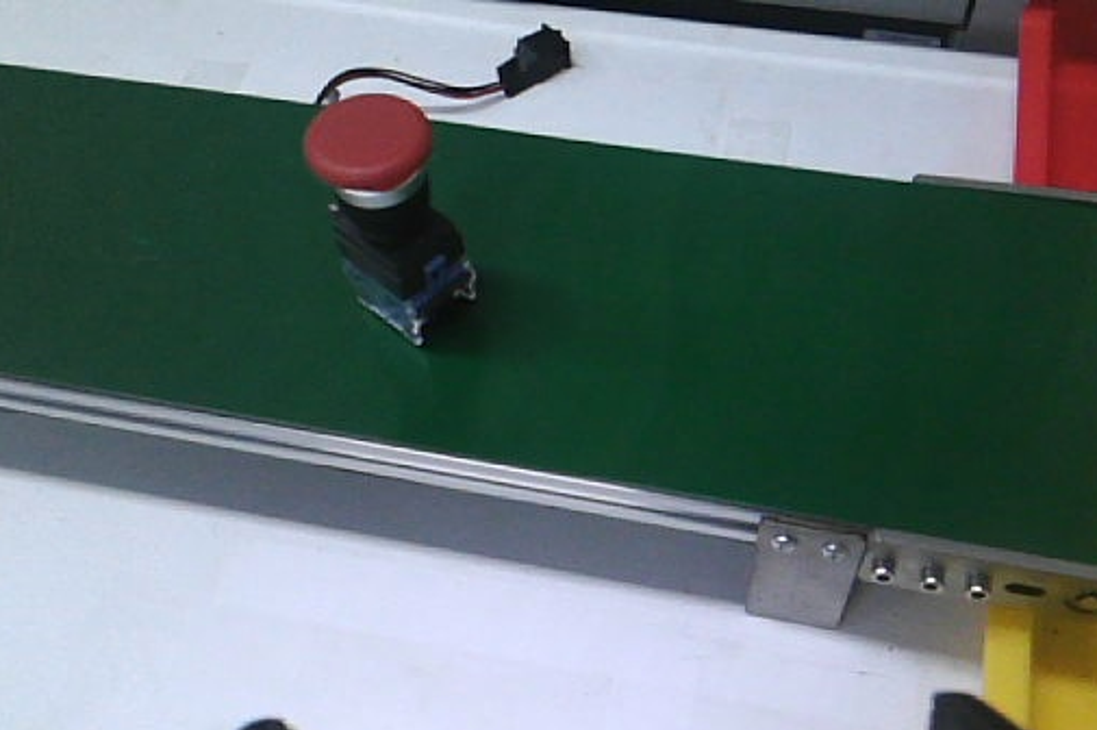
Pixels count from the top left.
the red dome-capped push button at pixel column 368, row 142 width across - 3.6 centimetres.
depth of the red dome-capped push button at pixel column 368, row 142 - 31.2 centimetres.
